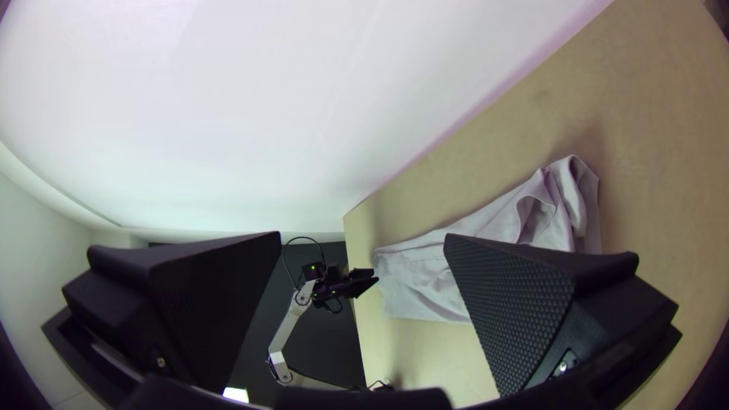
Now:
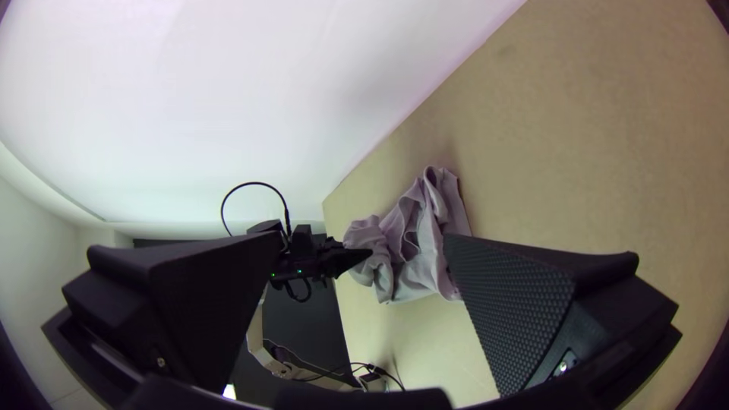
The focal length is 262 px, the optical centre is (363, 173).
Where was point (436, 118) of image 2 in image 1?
[462, 153]
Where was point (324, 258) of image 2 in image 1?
[351, 282]
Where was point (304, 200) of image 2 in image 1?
[323, 214]
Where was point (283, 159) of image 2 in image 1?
[306, 181]
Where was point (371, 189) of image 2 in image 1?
[393, 212]
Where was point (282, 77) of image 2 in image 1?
[309, 110]
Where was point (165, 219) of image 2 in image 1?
[181, 227]
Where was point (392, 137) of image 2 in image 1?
[417, 164]
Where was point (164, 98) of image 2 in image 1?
[185, 126]
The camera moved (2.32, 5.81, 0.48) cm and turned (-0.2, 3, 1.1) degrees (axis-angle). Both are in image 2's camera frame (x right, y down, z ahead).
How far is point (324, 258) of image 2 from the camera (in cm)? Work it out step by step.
Same point in image 1: (351, 282)
Lens distortion: too large to triangulate
Depth by eye ≈ 46.1 cm
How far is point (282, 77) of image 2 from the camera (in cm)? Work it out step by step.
Same point in image 1: (309, 110)
Lens distortion: too large to triangulate
Depth by eye ≈ 39.2 cm
